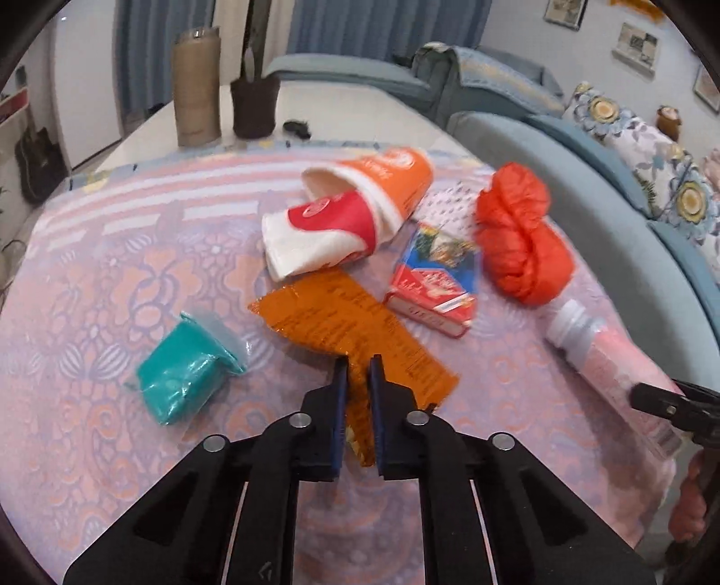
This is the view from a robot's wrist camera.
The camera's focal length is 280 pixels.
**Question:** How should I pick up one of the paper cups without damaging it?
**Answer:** Grip it gently, without squeezing

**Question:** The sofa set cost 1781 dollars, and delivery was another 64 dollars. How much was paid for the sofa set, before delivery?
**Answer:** 1781 dollars

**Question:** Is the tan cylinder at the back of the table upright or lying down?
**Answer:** Upright

**Question:** Let me know the depth of the spot at pixel (x=329, y=179).
**Answer:** ~21 cm.

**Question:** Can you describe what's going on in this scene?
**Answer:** A black gripper reaches over a table with a patterned pink and lilac cover, where paper cups, wrappers, a small box and a bottle are scattered. Behind it is a living room with blue-green sofas, floral cushions and framed pictures on the wall.

